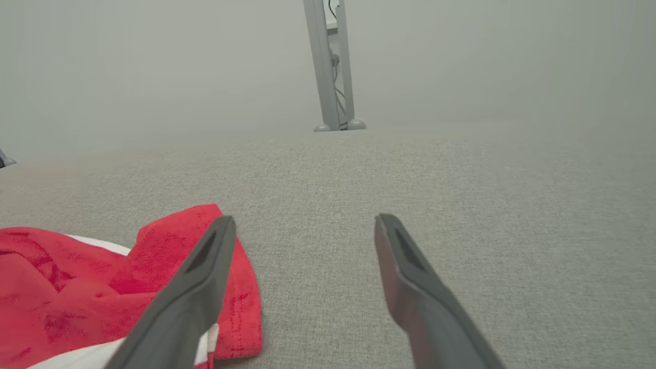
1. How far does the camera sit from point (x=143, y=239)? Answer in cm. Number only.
25.3
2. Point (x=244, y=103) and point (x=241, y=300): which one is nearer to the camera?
point (x=241, y=300)
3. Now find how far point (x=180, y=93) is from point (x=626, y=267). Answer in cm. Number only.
80.6
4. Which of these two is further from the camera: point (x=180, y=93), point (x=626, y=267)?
point (x=180, y=93)
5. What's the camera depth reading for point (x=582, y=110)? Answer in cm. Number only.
72.6
